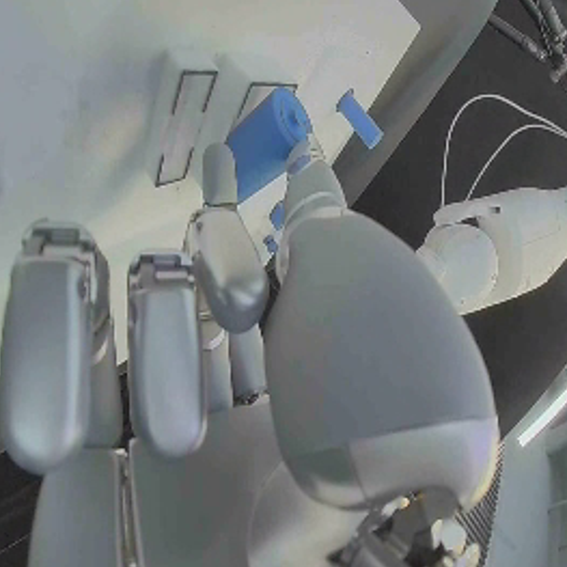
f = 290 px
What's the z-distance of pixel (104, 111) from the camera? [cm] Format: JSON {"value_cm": 9.2}
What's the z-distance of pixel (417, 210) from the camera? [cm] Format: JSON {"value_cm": 65.5}
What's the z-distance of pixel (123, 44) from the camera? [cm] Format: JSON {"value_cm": 7.8}
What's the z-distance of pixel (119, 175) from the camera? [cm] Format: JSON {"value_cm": 12.3}
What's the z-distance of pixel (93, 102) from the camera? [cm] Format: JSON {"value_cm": 8.6}
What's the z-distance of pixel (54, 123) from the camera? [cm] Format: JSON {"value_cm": 7.9}
